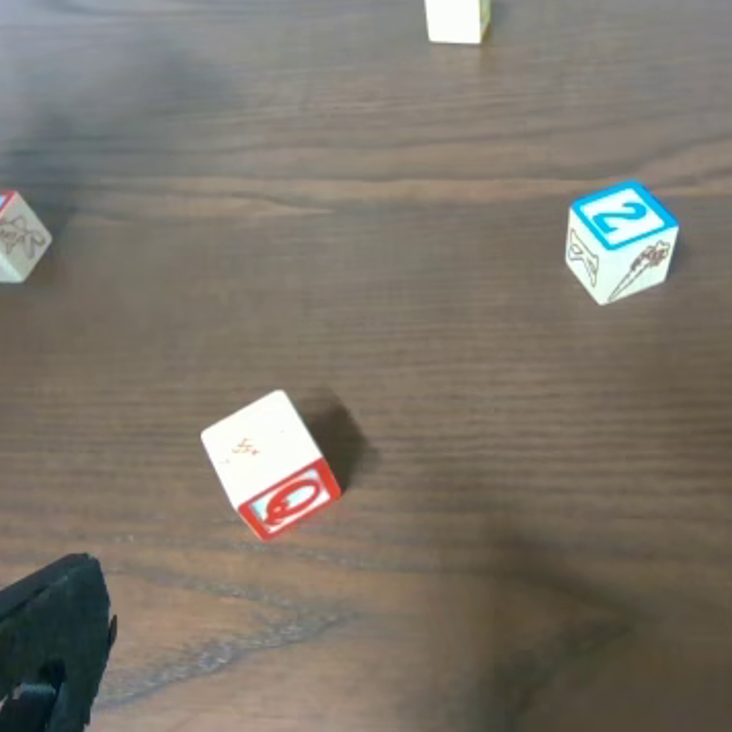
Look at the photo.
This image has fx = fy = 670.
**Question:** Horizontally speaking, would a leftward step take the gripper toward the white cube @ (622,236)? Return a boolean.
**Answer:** false

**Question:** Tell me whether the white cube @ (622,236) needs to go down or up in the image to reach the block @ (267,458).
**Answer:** down

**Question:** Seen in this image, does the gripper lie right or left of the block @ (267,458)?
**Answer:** right

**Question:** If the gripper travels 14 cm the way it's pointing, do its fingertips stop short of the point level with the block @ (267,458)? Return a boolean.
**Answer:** false

